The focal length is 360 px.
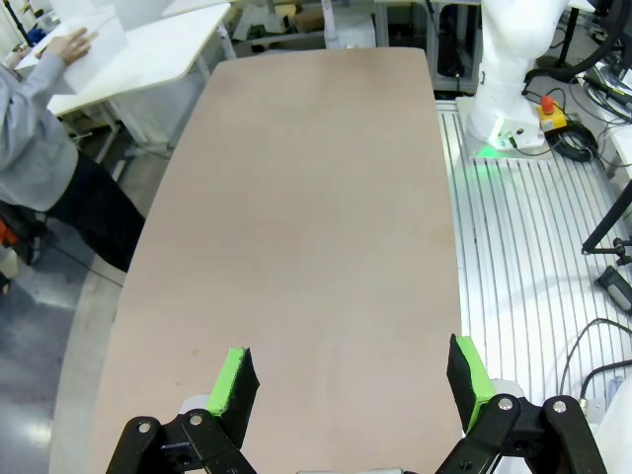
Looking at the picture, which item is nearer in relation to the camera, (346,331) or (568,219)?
(346,331)

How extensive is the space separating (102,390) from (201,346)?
22.0cm

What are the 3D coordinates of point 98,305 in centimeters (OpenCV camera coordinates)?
(-116.9, 32.8, 164.9)

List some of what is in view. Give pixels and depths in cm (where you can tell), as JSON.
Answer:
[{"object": "basket", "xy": [104, 35]}, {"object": "tan tabletop", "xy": [316, 216], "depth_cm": 63.7}]

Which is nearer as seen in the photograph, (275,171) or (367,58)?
(275,171)

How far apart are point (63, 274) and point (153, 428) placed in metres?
2.29

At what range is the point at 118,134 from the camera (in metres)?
2.39

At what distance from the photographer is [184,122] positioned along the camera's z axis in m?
2.16

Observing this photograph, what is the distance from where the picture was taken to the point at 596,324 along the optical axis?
577mm

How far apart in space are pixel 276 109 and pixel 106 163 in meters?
2.03

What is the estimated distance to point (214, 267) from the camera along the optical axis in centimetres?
61.7

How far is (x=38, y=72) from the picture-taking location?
0.61 m

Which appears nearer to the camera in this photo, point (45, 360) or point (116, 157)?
point (45, 360)

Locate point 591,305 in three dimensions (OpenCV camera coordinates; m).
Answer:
(0.584, 0.131, 0.599)

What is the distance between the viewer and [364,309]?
21.22 inches

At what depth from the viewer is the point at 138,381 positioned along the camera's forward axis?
0.52m

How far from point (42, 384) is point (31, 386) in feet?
0.40

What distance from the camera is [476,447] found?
0.07 meters
